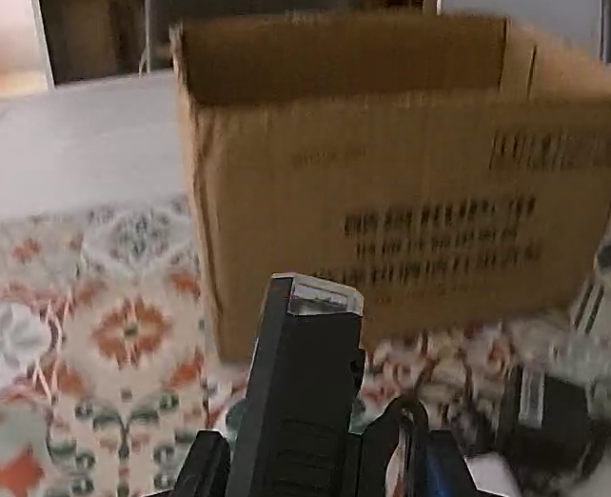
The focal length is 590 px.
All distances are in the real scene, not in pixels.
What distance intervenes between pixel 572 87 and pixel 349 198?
0.169 m

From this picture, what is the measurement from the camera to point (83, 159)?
0.524 metres

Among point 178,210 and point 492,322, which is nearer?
point 492,322

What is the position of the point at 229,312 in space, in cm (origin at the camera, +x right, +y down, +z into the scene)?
(-3.8, 3.2, 29.1)

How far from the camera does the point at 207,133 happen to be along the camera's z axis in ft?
0.760

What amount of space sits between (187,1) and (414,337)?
79.3 centimetres

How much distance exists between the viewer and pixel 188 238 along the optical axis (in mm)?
421

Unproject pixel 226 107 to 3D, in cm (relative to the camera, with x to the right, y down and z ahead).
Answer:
(-4.9, -8.8, 35.5)

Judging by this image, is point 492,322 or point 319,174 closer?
point 319,174

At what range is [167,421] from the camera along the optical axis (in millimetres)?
294

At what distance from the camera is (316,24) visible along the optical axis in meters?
0.342

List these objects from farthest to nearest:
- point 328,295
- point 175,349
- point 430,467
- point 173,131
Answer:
point 173,131 → point 175,349 → point 328,295 → point 430,467

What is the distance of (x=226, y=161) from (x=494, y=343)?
0.650 feet

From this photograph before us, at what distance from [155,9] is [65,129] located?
1.405 feet

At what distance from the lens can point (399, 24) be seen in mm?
356

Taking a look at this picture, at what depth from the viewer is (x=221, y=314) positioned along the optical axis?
29.2cm

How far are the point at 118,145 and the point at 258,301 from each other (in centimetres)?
32.3

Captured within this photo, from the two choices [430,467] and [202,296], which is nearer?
[430,467]

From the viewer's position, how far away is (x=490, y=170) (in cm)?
26.8

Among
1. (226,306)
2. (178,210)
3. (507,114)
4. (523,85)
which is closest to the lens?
(507,114)

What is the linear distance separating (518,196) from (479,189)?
24 mm

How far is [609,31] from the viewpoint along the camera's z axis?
2.477ft

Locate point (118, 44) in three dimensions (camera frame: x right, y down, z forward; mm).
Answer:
(-442, -489, 1282)
